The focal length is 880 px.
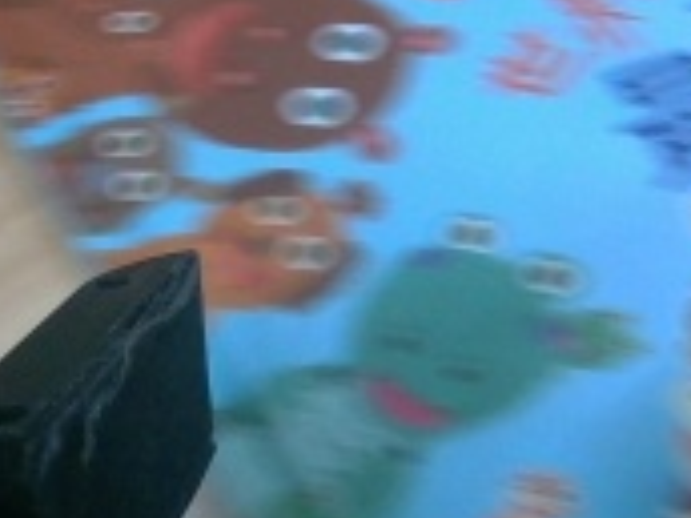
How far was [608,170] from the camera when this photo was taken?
144mm

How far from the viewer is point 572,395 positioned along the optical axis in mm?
127

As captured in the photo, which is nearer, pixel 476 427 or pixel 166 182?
pixel 476 427

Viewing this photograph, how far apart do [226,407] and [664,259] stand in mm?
72

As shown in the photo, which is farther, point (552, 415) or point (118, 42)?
point (118, 42)

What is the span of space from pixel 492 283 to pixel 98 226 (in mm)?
67

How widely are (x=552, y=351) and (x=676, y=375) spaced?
19 millimetres

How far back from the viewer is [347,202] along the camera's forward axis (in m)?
0.148

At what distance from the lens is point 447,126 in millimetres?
153

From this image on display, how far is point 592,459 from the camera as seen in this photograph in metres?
0.122

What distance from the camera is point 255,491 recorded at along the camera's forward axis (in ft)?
0.418

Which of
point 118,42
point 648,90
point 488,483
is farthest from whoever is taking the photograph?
point 118,42

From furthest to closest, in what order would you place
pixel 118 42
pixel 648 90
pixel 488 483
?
pixel 118 42 > pixel 648 90 > pixel 488 483

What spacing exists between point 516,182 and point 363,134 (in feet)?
0.093

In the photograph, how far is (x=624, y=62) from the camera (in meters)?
0.155

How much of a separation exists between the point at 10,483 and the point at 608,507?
3.27 inches

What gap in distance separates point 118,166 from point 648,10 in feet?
0.332

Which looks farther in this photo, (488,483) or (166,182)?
(166,182)

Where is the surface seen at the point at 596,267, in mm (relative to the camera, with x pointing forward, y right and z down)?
(136, 40, 1)

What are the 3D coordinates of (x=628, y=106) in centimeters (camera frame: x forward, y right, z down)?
(15.0, 5.0, -2.7)

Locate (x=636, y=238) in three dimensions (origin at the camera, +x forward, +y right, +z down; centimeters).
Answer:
(13.8, 4.7, -0.3)

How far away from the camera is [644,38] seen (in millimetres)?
157

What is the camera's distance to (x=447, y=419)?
5.03 inches
